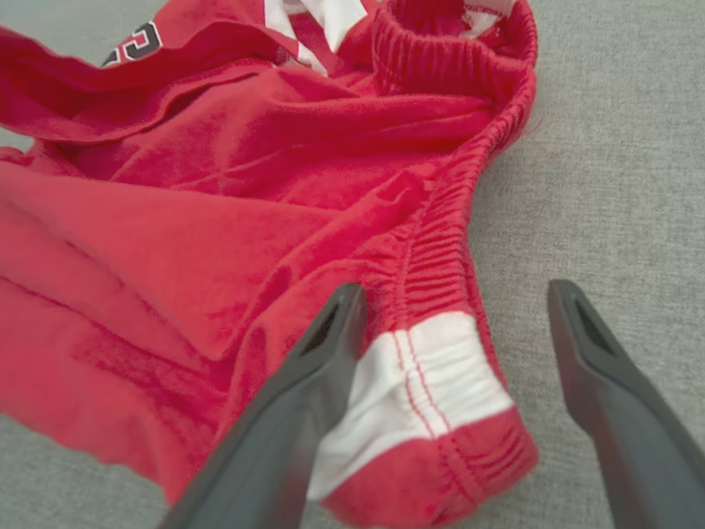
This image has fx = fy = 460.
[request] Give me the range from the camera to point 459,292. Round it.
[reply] 9 centimetres
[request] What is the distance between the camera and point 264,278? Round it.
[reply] 13 centimetres
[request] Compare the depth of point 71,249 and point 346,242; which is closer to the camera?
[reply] Point 346,242
